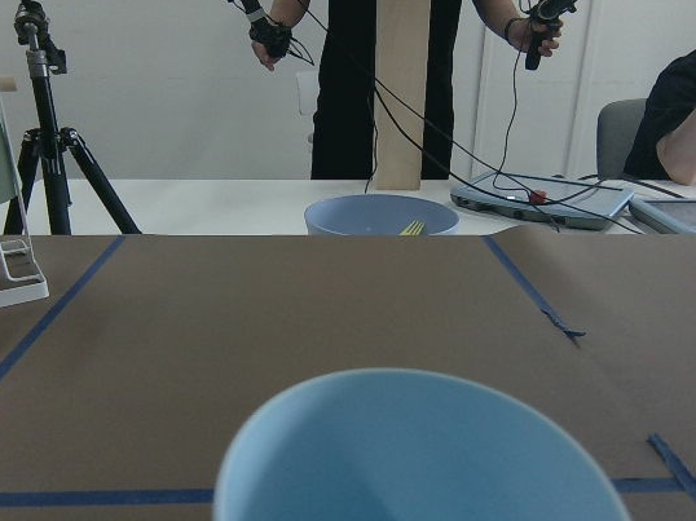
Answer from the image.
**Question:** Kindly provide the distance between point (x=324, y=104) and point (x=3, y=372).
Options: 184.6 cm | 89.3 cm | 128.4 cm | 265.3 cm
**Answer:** 128.4 cm

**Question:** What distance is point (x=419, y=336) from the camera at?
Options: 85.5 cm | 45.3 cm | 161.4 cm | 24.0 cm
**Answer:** 45.3 cm

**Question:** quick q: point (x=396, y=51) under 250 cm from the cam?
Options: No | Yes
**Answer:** Yes

